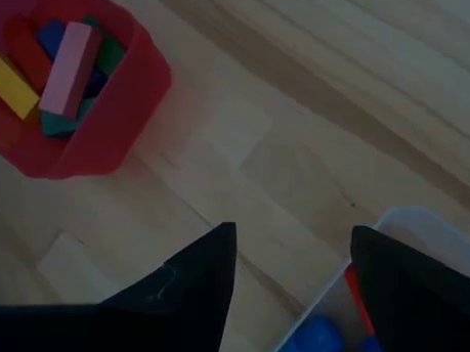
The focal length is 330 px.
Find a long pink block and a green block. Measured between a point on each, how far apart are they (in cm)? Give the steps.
Long pink block: at (73, 64), depth ≈ 25.9 cm
Green block: at (112, 50), depth ≈ 27.0 cm
Offset across the image ≈ 3.0 cm
Depth offset = 27.0 - 25.9 = 1.1 cm
Distance = √(offset across the image² + depth offset²) = √(3.0² + 1.1²) = 3.2 cm
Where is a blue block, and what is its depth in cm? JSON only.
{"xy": [50, 34], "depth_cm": 28.4}
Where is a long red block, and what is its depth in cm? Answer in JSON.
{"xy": [28, 54], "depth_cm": 28.7}
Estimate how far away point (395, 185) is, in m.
0.232
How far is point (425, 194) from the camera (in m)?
0.228
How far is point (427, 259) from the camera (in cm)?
7.8
